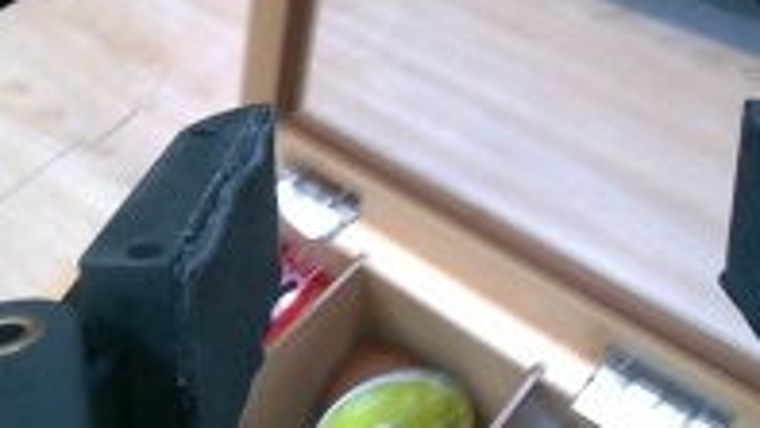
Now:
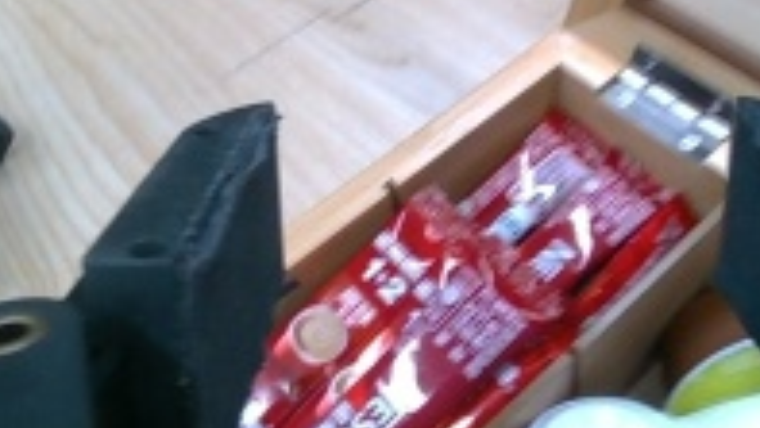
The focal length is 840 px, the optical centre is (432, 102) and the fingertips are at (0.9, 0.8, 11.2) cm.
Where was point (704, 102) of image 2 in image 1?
[336, 192]
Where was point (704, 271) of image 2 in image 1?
[347, 328]
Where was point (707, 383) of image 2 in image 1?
[334, 427]
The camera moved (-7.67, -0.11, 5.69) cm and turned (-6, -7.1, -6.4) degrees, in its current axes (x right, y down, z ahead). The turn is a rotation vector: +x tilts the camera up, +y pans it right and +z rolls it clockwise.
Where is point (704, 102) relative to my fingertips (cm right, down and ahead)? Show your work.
Match in image 1: (336, 192)
Lens distortion: small
With the camera's turn undone = (336, 192) rotated by (6, 7.1, 6.4) degrees = (436, 98)
Shift in x = 436 - 704 = -268 px
Pixels from centre = 436 - 432 = 4 px
Depth = (focal length * move right - pixels from centre * move ahead) / shift = (840 * (-7.67) - 4 * 5.69) / (-268) = (-6442.8 - 22.76) / (-268) = -6465.56 / (-268) = 24.1 cm
Right of the camera = (x - centre x) * depth / focal length = (704 - 432) * 24.1 / 840 = 7.8 cm
Down from the camera = (y - centre y) * depth / focal length = (102 - 102) * 24.1 / 840 = 0.0 cm
Offset = (right, down, depth) - fingertips = (7.8, 0.0, 24.1) - (0.9, 0.8, 11.2) = (6.9, -0.8, 12.9) cm
Would the fingertips close on that exact spot? no
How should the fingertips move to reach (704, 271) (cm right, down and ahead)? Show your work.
Match in image 1: (347, 328)
Lens distortion: small
With the camera's turn undone = (347, 328) rotated by (6, 7.1, 6.4) degrees = (433, 230)
Shift in x = 433 - 704 = -271 px
Pixels from centre = 433 - 432 = 1 px
Depth = (focal length * move right - pixels from centre * move ahead) / shift = (840 * (-7.67) - 1 * 5.69) / (-271) = (-6442.8 - 5.69) / (-271) = -6448.49 / (-271) = 23.8 cm
Right of the camera = (x - centre x) * depth / focal length = (704 - 432) * 23.8 / 840 = 7.7 cm
Down from the camera = (y - centre y) * depth / focal length = (271 - 102) * 23.8 / 840 = 4.8 cm
Offset = (right, down, depth) - fingertips = (7.7, 4.8, 23.8) - (0.9, 0.8, 11.2) = (6.8, 4.0, 12.6) cm
Would the fingertips close on that exact spot? no
